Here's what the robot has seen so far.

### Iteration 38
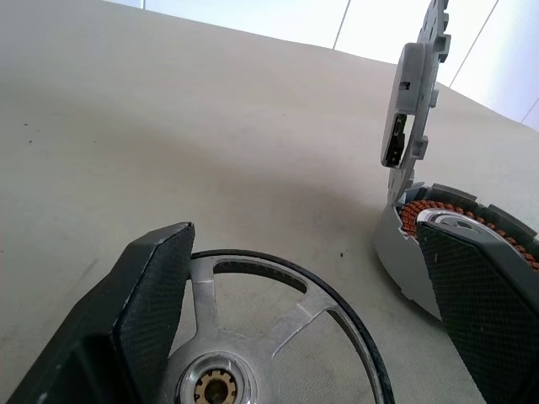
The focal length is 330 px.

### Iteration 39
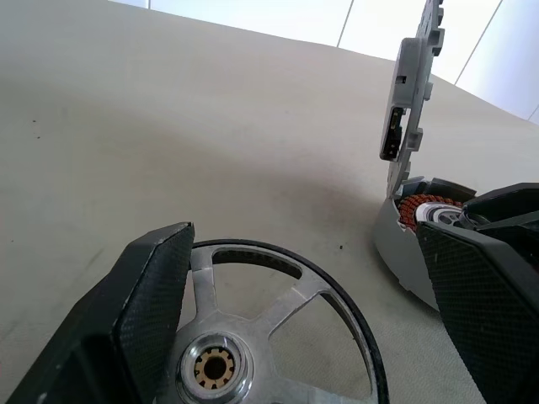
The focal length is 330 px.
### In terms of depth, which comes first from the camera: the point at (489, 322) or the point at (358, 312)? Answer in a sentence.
Between the point at (489, 322) and the point at (358, 312), the one closer to the camera is the point at (489, 322).

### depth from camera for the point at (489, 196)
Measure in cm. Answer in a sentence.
Along the camera's viewing axis, the point at (489, 196) is 17.1 cm out.

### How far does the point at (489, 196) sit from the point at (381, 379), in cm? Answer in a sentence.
The point at (489, 196) lies at a distance from the point at (381, 379) of about 13.0 cm.

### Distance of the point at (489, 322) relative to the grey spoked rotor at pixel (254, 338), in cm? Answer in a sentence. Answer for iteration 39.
Between the grey spoked rotor at pixel (254, 338) and the point at (489, 322), the distance is 5.4 cm.

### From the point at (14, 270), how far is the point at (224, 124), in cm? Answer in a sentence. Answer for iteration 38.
Measured point to point, the point at (14, 270) and the point at (224, 124) are 18.5 cm apart.

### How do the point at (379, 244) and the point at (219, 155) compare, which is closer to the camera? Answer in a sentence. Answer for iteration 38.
Between the point at (379, 244) and the point at (219, 155), the lens is nearest to the point at (379, 244).

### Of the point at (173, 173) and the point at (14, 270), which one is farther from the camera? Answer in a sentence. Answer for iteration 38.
Between the point at (14, 270) and the point at (173, 173), the greater distance from the camera belongs to the point at (173, 173).

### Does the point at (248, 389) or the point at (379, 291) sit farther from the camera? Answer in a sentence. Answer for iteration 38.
Between the point at (248, 389) and the point at (379, 291), the one lying at greater depth is the point at (379, 291).

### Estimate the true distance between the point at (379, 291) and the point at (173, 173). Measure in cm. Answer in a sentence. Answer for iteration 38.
The distance separating the point at (379, 291) and the point at (173, 173) is roughly 13.4 cm.

